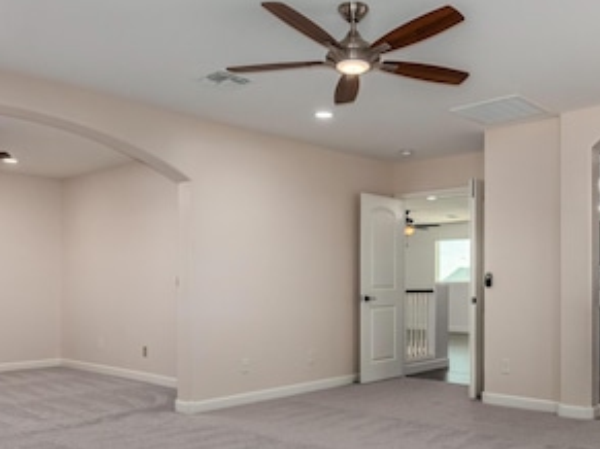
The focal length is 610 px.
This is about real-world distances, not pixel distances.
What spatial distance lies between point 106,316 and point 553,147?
19.3 ft

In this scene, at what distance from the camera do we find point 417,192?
7.58 m

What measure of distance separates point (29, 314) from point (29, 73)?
501cm

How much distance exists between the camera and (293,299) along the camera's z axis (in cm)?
653

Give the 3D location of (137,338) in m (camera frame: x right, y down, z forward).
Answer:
(-1.98, 1.44, 7.67)

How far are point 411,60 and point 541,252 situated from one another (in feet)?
7.56

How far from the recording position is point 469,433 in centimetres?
443

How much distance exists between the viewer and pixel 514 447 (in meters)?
3.98

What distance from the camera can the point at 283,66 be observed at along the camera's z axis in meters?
3.46

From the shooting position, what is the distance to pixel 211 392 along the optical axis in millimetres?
5647

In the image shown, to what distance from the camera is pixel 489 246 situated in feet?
19.0

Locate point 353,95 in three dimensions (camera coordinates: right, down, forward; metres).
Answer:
(0.33, -0.75, 3.71)

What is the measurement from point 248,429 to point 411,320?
4.58 metres

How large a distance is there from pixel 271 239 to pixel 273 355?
1.19 m

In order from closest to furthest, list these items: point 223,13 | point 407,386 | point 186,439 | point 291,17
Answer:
1. point 291,17
2. point 223,13
3. point 186,439
4. point 407,386

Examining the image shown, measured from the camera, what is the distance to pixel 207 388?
561 centimetres

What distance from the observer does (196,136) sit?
577cm

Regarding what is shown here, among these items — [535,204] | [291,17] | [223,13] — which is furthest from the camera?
[535,204]

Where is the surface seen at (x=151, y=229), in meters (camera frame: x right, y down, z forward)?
(-1.77, 0.09, 7.68)

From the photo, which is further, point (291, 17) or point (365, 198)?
point (365, 198)

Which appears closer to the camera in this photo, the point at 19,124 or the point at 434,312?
the point at 19,124

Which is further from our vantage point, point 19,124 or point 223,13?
point 19,124

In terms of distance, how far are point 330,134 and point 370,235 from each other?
1.46 meters
